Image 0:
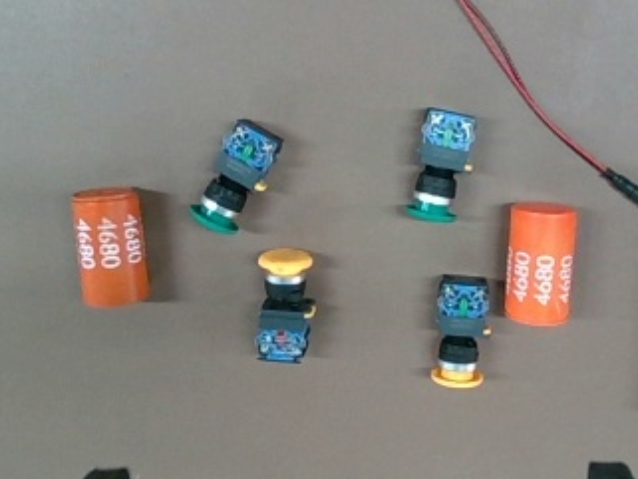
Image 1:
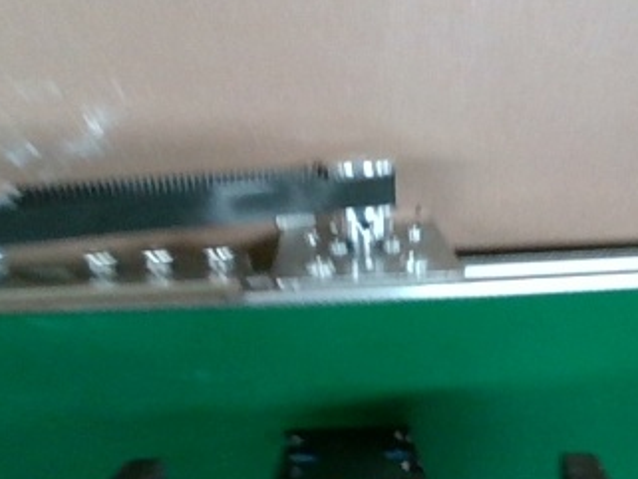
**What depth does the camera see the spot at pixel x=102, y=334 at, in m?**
0.196 m

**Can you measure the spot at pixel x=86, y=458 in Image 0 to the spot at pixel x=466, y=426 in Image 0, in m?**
0.302 m

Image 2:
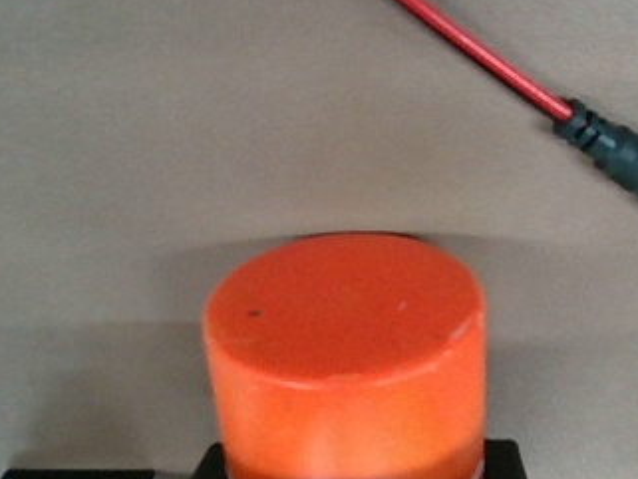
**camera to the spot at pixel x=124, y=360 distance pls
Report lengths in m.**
0.165 m

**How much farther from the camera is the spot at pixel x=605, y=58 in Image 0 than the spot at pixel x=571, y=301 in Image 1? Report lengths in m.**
0.328 m

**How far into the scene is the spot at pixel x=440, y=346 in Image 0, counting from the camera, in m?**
0.564 m

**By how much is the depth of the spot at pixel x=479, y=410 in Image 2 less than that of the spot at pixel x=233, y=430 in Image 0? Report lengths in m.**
0.494 m

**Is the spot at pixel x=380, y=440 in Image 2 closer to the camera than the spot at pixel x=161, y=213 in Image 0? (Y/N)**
Y

